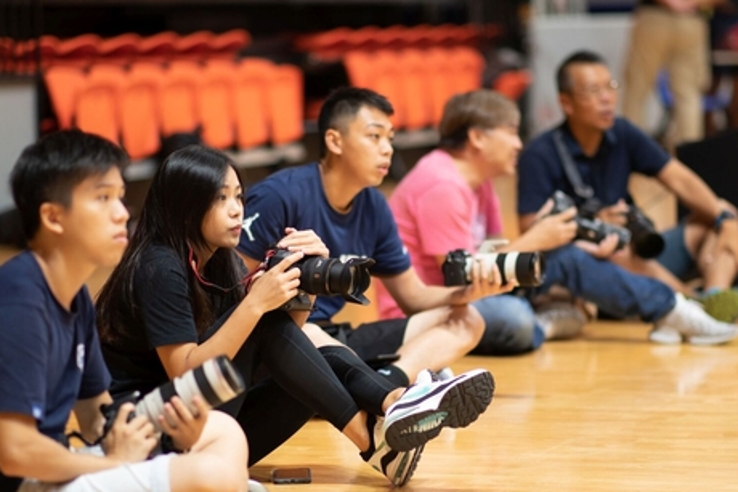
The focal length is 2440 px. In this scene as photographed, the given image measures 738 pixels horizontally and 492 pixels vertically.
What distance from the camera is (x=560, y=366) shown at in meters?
7.29

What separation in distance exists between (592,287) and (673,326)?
0.29 m

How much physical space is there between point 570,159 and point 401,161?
26.8 ft

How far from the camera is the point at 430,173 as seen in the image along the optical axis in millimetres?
6997

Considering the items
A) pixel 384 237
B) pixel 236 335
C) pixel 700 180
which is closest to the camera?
pixel 236 335

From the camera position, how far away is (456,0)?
1870cm

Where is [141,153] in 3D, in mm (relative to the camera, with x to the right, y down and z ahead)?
(-1121, -459, 12059)

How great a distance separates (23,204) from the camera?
3874 millimetres

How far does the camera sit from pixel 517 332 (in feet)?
24.5

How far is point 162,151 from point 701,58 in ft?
14.7

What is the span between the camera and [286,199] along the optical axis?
19.3ft

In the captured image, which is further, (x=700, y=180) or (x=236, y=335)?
(x=700, y=180)

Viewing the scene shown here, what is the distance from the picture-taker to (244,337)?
4713mm

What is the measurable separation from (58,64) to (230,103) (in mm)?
1436

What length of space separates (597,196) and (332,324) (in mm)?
2128

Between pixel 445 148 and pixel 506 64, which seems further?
pixel 506 64

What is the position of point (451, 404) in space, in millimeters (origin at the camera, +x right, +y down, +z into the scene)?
(160, 308, 4731)

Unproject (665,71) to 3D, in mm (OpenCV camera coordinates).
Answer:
(2184, -1290, 18045)

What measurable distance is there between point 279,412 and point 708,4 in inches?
428

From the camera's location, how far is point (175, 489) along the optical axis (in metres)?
3.90

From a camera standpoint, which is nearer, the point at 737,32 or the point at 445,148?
the point at 445,148

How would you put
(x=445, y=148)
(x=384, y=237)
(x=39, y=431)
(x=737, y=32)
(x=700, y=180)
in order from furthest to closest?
(x=737, y=32), (x=700, y=180), (x=445, y=148), (x=384, y=237), (x=39, y=431)

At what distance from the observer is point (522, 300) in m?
7.63
